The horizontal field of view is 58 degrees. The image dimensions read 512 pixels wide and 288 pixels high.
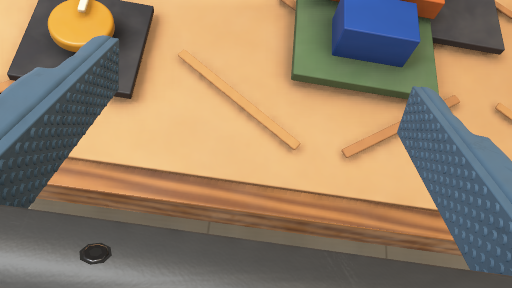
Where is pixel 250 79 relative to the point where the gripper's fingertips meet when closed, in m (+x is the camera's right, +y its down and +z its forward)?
(-0.010, -0.052, 0.346)

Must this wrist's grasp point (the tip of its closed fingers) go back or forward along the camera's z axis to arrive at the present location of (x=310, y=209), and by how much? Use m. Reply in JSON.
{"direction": "forward", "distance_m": 0.289}

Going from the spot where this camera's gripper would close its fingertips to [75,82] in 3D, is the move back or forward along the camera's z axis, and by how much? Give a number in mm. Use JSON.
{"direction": "back", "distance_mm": 54}

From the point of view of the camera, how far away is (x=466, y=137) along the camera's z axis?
0.161 metres

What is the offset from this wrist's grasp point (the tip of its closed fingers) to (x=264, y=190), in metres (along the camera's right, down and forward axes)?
(0.005, 0.075, 0.291)

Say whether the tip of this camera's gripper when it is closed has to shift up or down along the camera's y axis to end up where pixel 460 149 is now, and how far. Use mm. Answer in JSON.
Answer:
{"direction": "down", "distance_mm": 27}

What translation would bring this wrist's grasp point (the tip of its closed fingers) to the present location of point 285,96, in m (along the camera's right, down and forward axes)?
(0.031, -0.031, 0.342)

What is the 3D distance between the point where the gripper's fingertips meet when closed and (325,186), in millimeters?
312

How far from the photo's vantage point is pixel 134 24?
1.778ft

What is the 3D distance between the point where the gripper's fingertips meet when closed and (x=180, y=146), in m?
0.305

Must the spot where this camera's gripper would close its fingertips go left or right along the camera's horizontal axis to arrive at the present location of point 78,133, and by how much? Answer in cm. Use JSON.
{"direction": "left", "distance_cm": 6.6}

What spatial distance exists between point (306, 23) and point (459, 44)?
0.693 ft

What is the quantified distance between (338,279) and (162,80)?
0.483 meters

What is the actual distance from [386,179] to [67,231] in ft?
1.565

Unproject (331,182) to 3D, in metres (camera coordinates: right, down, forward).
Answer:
(0.082, 0.042, 0.505)

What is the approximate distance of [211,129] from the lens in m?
0.513

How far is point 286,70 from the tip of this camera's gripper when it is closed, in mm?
368

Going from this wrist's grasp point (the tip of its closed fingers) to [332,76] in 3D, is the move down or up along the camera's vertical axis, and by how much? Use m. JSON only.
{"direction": "up", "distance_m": 0.054}

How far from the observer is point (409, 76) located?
56.3cm

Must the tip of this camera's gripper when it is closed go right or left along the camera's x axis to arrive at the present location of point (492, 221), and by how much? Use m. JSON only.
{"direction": "right", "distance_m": 0.062}
